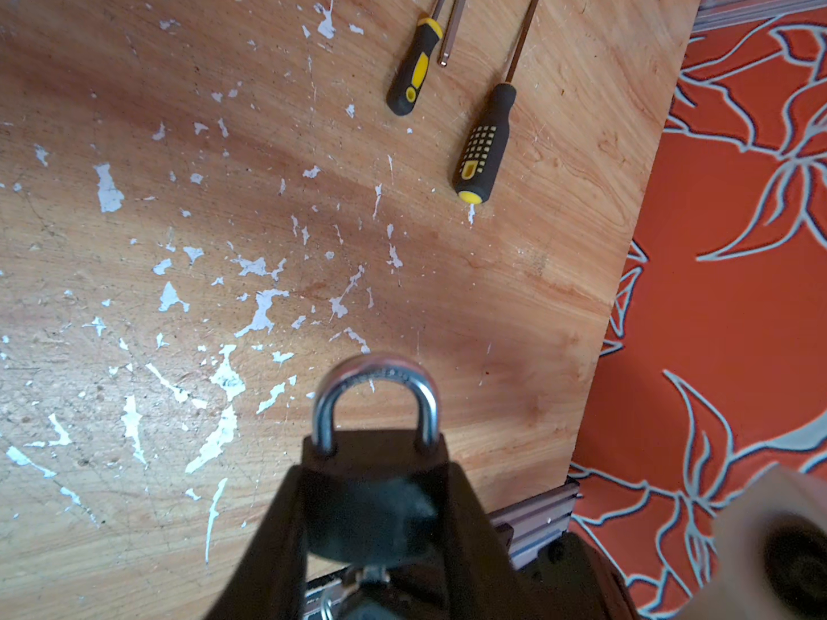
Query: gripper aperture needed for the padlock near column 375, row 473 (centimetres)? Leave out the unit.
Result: 3.1
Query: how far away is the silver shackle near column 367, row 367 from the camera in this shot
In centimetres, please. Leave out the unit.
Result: 7.5
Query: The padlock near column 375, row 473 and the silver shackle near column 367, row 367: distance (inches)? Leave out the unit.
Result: 0.9
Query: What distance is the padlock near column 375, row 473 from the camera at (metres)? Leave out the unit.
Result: 0.079
